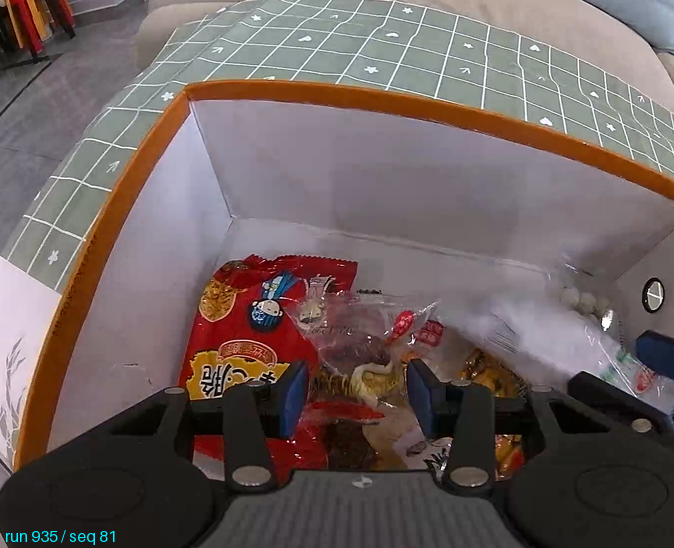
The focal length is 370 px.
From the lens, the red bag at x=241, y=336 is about 0.18 m away.
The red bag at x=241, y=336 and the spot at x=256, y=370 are 0.02 m apart.
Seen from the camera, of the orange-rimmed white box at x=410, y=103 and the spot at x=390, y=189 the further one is the spot at x=390, y=189.
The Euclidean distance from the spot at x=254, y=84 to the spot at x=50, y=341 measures 0.13 m.
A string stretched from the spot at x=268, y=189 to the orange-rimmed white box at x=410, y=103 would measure 0.10 m.
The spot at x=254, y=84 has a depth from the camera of 0.15 m.
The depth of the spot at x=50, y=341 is 0.10 m.
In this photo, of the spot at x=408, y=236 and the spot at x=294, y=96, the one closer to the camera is the spot at x=294, y=96.
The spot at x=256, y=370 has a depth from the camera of 0.18 m.
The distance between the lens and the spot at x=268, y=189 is 0.22 m.
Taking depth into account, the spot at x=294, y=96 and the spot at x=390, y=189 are 0.07 m apart.
